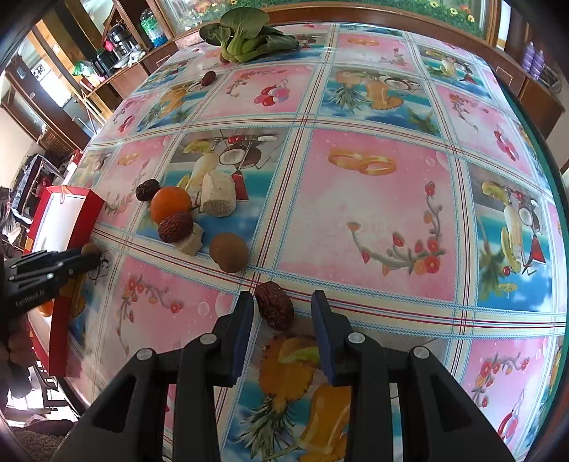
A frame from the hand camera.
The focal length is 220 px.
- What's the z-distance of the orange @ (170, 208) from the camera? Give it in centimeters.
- About 14.3 cm
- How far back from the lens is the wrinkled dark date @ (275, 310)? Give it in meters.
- About 0.119 m
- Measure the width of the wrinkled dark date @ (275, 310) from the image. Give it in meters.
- About 0.020 m
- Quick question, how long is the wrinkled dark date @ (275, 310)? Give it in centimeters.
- About 3.2 cm
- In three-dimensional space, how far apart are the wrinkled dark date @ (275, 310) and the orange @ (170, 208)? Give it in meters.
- About 0.102 m
